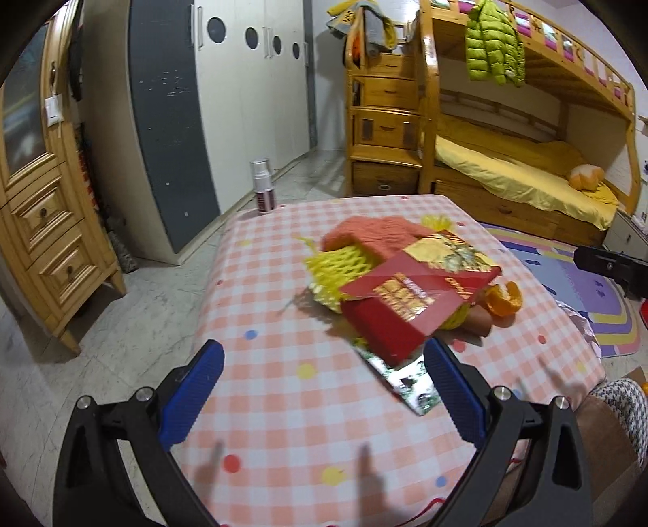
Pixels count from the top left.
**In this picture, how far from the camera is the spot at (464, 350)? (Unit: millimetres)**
That's 199 mm.

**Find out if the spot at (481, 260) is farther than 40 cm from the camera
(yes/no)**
No.

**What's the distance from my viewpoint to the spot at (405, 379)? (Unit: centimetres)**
It's about 17.5 cm away.

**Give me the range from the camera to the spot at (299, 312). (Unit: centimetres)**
It's about 24.7 cm away.

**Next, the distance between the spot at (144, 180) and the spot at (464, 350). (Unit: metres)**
Best guess: 1.093 m.

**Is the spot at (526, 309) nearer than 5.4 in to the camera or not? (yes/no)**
No.

